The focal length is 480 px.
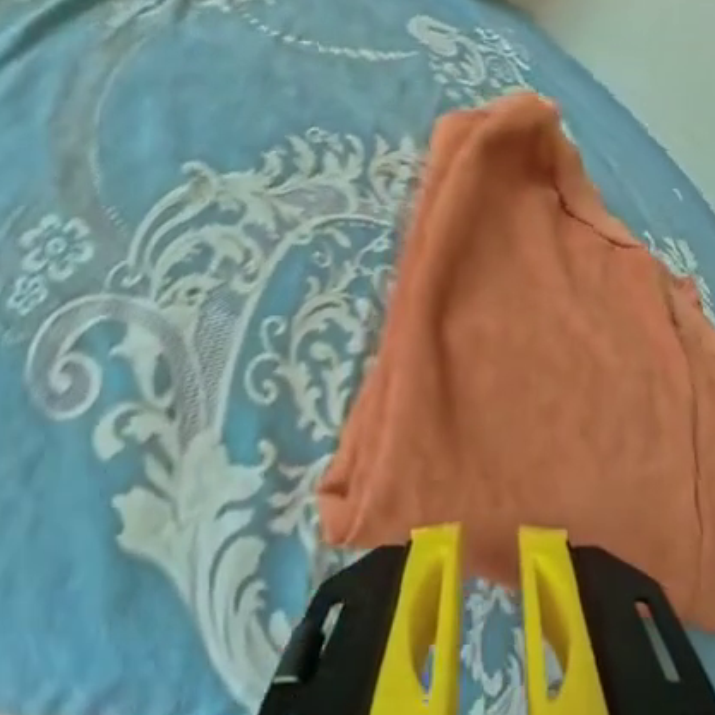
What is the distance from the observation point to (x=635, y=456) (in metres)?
0.339

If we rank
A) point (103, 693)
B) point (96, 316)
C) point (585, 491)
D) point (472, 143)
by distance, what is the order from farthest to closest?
point (472, 143)
point (585, 491)
point (96, 316)
point (103, 693)

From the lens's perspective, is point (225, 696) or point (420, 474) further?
point (420, 474)

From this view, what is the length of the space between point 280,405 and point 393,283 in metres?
0.131

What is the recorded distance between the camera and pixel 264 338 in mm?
282

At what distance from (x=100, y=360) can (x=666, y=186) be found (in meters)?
0.941

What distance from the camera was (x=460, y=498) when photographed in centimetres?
26.4

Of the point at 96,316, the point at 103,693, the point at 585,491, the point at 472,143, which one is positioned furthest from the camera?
the point at 472,143

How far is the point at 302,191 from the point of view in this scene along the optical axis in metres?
0.353

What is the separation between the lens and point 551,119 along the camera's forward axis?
0.435 m

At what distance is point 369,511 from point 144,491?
0.360 feet

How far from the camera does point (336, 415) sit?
0.279 m

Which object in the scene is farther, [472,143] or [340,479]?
[472,143]

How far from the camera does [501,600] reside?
0.261 m

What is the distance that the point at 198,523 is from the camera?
21.4 centimetres

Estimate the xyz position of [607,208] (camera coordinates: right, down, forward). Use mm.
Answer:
(315, -224, 606)

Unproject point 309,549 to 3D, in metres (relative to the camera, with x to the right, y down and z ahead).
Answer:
(-0.027, 0.092, 0.229)

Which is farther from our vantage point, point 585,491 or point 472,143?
point 472,143

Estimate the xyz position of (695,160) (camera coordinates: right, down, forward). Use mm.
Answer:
(670, -498, 886)

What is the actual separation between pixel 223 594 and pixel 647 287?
499 millimetres

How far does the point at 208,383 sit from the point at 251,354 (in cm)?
3.0

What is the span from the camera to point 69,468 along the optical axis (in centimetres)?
20.5

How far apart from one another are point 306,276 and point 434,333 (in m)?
0.088
